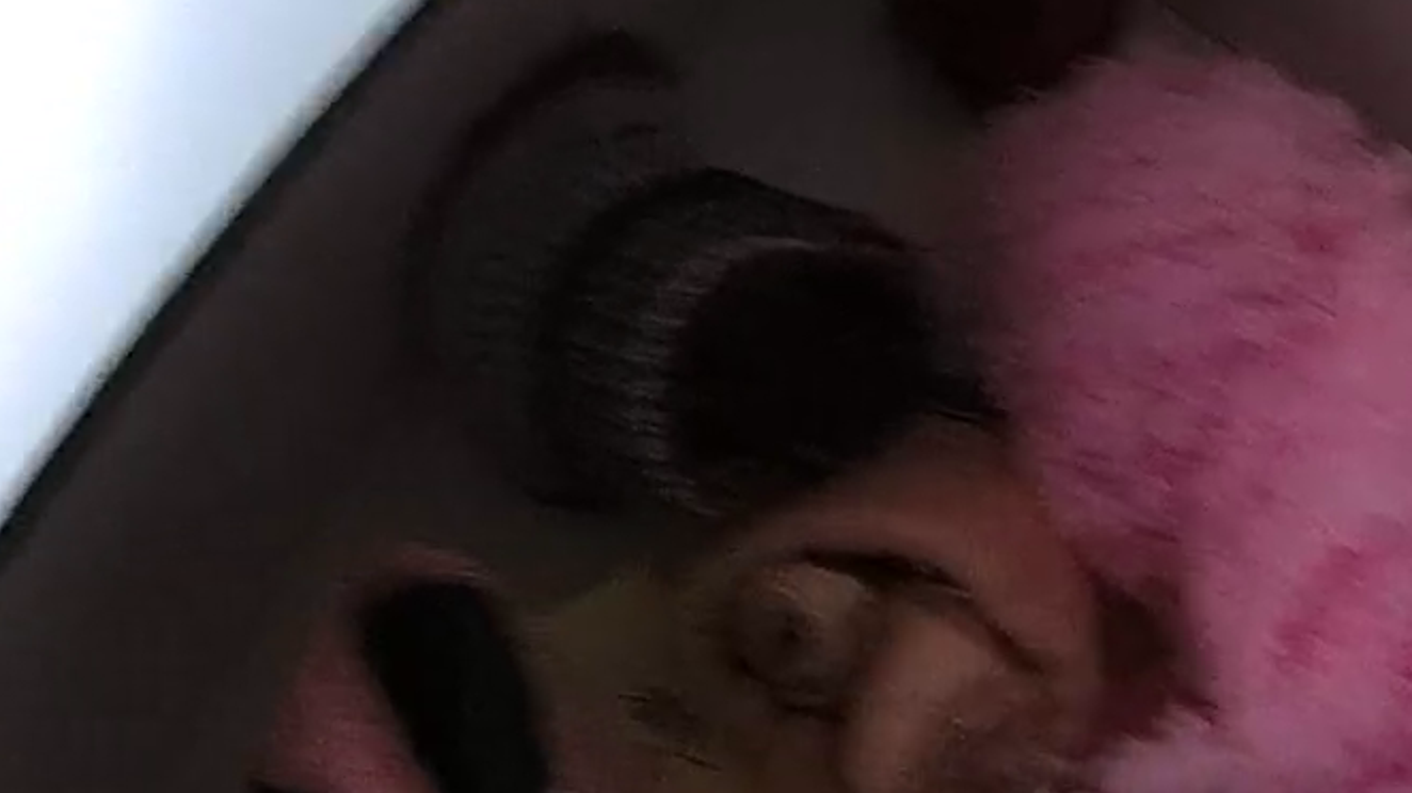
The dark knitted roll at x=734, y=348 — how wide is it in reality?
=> About 5.6 centimeters.
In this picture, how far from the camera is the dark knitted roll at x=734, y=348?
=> I'd say 17.3 centimeters.
